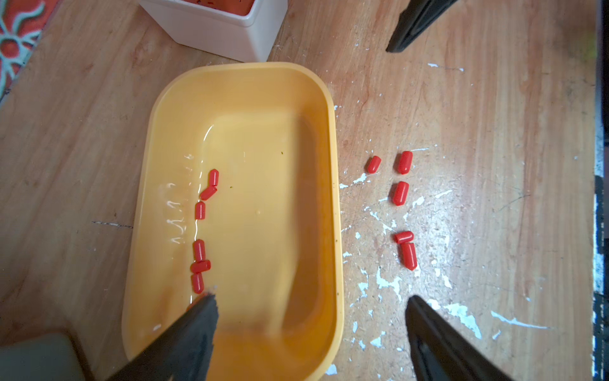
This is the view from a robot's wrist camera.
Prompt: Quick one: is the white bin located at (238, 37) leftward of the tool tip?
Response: Yes.

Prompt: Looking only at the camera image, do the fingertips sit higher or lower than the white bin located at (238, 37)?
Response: Lower.

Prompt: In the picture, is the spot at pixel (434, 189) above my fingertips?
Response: Yes.

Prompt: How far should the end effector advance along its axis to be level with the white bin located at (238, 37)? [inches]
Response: 8.3 inches.

